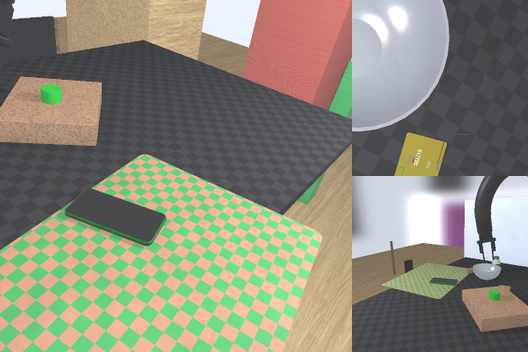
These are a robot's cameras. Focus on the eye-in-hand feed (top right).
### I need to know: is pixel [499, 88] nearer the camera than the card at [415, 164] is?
no

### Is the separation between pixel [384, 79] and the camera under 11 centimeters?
no

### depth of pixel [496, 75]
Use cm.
29.2

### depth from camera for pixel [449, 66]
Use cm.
26.0

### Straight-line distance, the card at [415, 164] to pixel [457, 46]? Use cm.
15.1

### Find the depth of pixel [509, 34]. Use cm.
30.1

